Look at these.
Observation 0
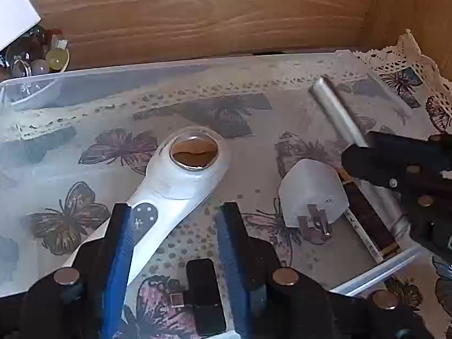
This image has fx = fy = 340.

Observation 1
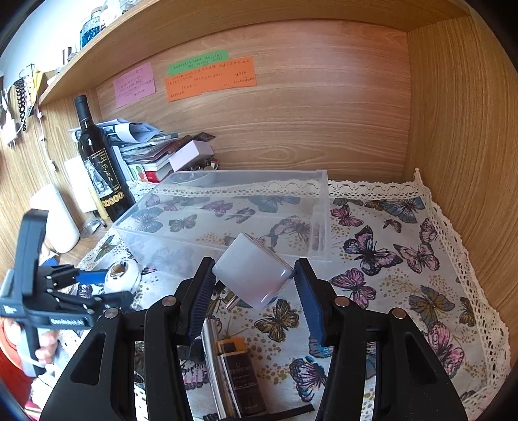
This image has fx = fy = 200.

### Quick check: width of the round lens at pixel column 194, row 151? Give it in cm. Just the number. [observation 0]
2.6

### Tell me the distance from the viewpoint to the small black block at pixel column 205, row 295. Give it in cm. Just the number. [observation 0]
16.1

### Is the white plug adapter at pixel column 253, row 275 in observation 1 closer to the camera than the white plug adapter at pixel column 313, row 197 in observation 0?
Yes.

